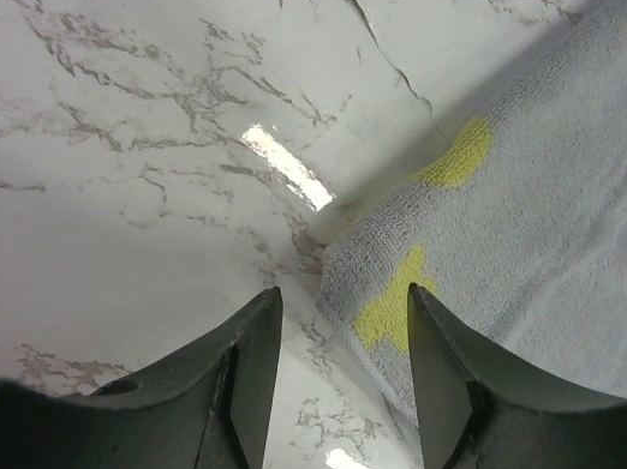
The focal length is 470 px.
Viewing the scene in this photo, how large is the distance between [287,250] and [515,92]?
0.378ft

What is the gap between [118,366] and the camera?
0.494 feet

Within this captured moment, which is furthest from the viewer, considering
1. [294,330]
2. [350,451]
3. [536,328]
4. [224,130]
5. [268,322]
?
[536,328]

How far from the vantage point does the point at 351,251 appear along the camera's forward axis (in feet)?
0.544

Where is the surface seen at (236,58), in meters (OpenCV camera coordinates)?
(-0.024, -0.055, 0.149)

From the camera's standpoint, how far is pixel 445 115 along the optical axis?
0.187 metres

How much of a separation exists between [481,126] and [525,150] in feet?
0.099

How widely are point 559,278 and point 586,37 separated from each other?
11.2cm

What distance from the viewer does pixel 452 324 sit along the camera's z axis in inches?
4.25

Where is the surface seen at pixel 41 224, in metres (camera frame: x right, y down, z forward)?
(-0.075, -0.003, 0.135)

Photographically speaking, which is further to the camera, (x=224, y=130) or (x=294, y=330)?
(x=294, y=330)

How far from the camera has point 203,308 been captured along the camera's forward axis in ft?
0.521

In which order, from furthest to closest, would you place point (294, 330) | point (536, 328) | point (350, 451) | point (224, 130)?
1. point (536, 328)
2. point (350, 451)
3. point (294, 330)
4. point (224, 130)

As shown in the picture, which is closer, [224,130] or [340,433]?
[224,130]

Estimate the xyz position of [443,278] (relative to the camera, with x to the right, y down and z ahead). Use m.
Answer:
(0.054, 0.018, 0.191)

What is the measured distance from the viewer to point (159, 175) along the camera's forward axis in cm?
14.6

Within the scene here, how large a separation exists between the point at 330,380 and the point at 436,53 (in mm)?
135

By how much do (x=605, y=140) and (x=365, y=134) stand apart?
5.26 inches

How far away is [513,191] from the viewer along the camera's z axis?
0.200m

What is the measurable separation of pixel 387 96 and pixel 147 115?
0.278 feet

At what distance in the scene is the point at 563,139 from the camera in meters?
0.207

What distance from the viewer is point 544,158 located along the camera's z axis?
0.205 meters

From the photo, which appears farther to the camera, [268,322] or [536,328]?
[536,328]
